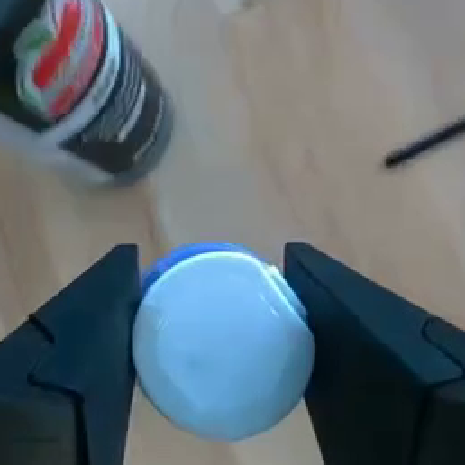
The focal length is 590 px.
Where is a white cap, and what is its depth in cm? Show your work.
Pixel: (222, 339)
Edges: (223, 244), (223, 440)
Size in the image = 440 − 244 = 196 px
Real size ≈ 2.8 cm
Distance = focal length × real size ÷ size in the image = 590 × 2.8 ÷ 196 = 8.4 cm
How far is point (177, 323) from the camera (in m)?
0.086
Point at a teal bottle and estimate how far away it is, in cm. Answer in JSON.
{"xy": [9, 17], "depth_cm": 10.8}
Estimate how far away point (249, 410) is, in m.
0.084
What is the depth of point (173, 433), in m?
0.198
